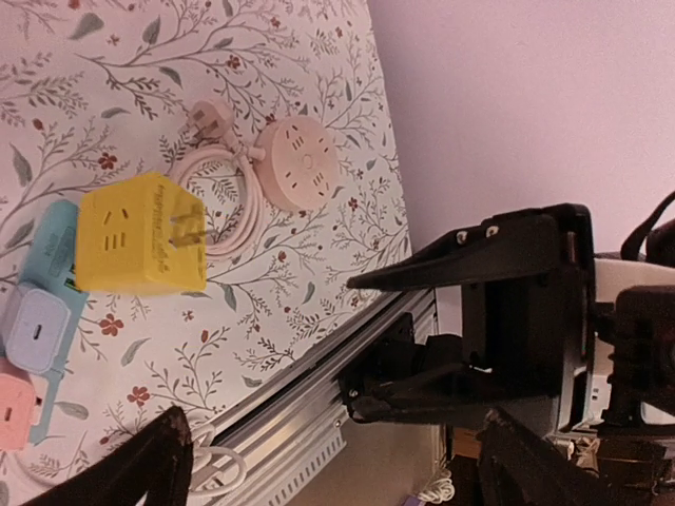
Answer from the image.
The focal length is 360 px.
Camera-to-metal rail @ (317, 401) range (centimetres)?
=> 41.6
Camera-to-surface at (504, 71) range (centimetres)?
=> 47.6
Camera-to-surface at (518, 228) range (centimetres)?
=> 12.0
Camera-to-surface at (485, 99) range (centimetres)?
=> 50.8
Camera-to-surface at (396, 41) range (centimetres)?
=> 54.8
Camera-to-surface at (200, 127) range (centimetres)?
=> 28.2
